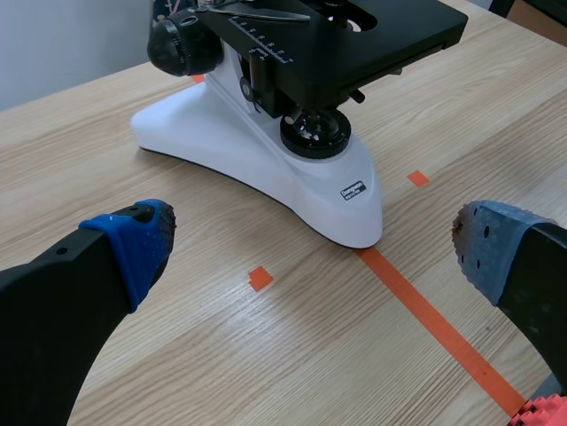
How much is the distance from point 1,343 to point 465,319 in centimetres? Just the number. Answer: 32.2
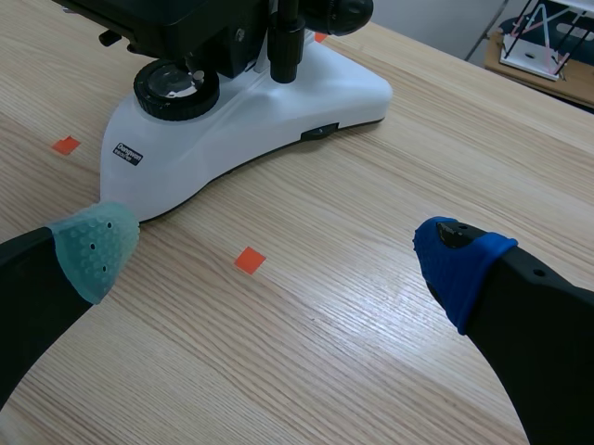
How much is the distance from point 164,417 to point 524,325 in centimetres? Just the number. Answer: 23.7
